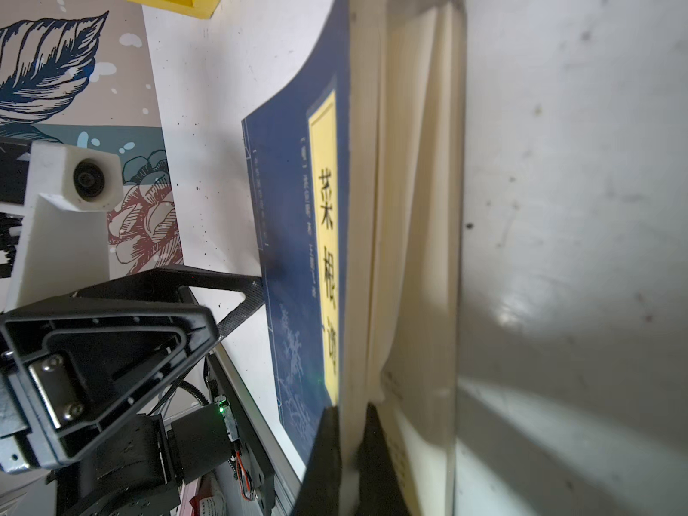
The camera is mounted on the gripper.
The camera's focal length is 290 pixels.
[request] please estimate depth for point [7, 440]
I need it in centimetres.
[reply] 12.7 centimetres
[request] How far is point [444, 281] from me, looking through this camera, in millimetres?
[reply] 81 millimetres
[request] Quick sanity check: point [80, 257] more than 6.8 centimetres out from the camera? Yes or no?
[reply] yes
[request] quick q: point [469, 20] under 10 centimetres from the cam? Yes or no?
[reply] yes
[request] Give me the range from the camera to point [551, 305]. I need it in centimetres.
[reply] 6.3 centimetres
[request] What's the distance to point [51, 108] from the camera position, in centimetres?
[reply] 41.4 centimetres
